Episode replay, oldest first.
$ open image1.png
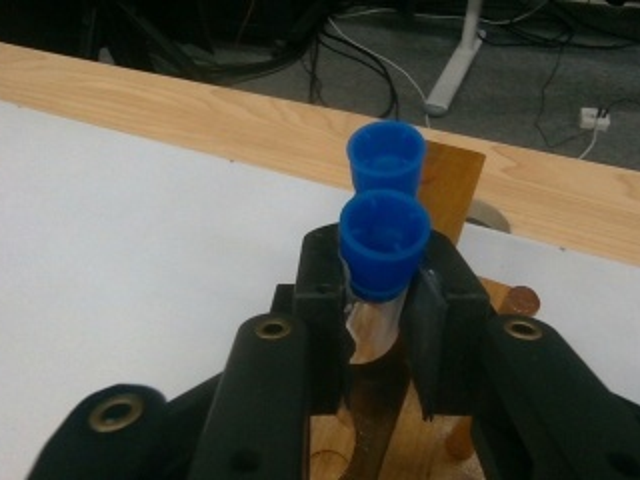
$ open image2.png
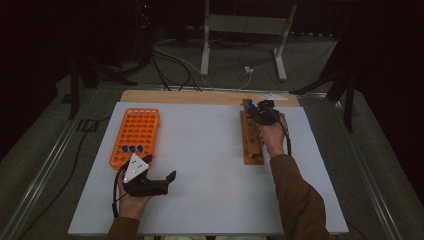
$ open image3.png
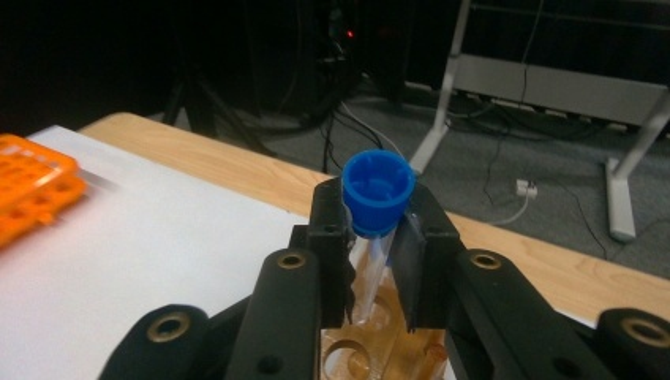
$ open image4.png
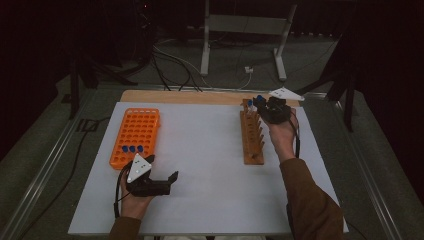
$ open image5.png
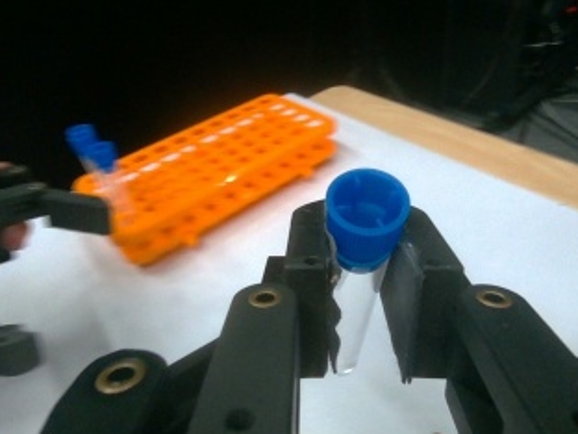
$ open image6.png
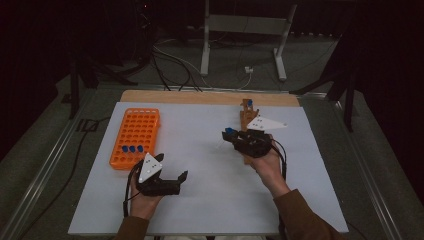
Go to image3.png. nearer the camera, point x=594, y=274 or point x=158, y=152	Point x=594, y=274.
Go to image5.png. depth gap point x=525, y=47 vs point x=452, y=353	130 centimeters.
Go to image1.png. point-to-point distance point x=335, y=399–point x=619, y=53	180 centimeters.
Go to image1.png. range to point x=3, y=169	30 centimeters.
